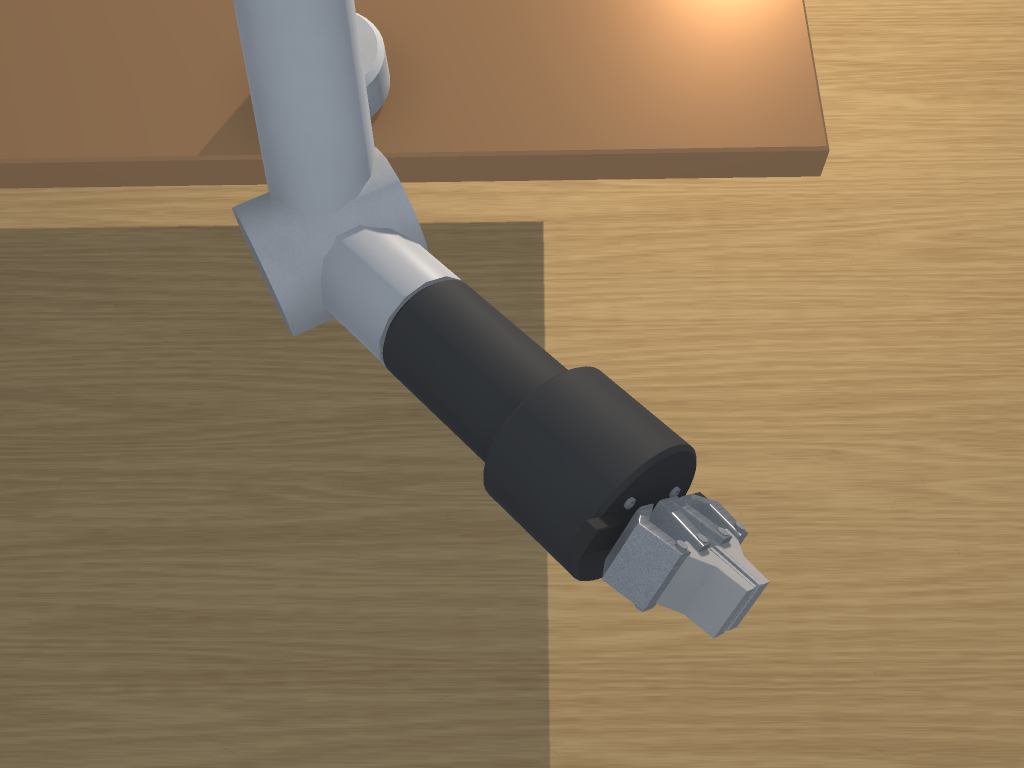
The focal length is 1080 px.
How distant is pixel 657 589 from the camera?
0.378m

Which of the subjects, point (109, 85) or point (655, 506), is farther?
point (109, 85)

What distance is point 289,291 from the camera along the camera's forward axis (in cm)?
47.6

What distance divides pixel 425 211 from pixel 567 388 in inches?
45.17

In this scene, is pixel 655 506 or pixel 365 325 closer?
pixel 655 506

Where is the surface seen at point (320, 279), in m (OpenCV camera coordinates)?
(-0.085, -0.046, 0.479)

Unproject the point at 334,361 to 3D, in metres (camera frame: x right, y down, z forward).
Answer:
(-0.232, -0.029, 1.413)

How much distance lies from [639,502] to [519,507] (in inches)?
1.79

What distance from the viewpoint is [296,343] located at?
1427 mm

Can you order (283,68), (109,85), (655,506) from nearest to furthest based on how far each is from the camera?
(655,506), (283,68), (109,85)

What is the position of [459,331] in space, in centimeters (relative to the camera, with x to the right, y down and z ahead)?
(-2.1, -2.1, 43.9)

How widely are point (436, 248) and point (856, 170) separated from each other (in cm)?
60.6

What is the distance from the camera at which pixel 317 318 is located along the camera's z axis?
19.50 inches

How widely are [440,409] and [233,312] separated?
1.072m

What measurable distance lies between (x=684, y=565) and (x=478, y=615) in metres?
0.900

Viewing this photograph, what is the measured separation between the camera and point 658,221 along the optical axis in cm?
150.2

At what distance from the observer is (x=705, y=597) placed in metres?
0.385

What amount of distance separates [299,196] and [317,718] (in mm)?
866

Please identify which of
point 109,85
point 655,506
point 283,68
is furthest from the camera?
point 109,85

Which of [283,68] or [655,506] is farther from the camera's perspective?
[283,68]

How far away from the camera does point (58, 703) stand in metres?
1.218

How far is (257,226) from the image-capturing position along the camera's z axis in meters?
0.474

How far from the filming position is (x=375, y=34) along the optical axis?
27.43 inches
